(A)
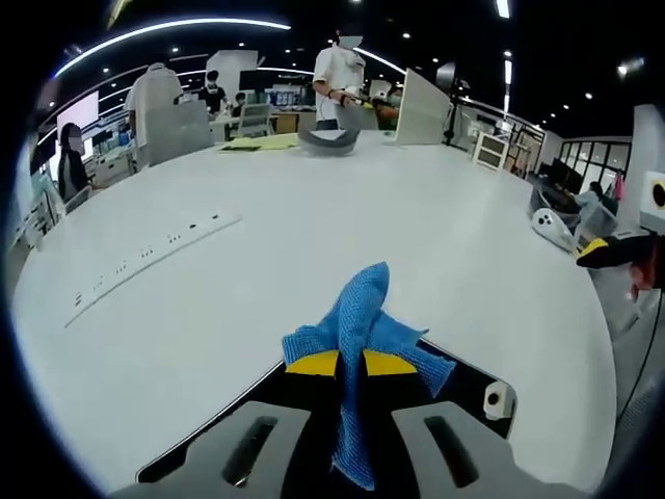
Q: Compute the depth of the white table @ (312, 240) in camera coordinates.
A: ~23.2 cm
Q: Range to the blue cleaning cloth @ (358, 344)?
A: ~11.5 cm
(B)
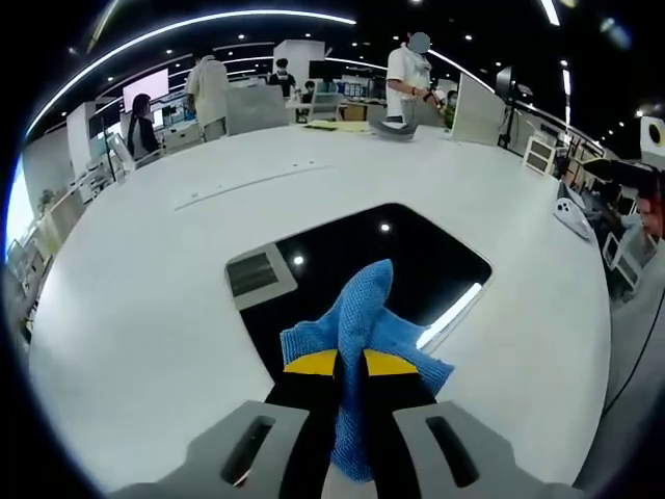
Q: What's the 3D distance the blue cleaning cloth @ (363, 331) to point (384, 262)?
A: ~4.8 cm
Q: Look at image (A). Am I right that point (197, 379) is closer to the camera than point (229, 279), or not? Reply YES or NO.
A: YES
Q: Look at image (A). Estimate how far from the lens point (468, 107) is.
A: ~450.7 cm
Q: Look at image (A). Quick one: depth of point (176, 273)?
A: ~16.9 cm
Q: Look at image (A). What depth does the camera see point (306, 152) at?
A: ~56.2 cm
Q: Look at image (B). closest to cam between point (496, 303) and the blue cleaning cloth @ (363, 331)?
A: The blue cleaning cloth @ (363, 331)
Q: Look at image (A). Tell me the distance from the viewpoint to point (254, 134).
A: ~241.5 cm
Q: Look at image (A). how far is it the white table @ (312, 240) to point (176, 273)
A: ~14.9 cm
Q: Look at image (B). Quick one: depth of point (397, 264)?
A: ~19.6 cm
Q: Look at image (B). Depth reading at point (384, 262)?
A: ~14.5 cm
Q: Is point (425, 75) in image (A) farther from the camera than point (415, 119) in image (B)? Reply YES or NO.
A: YES
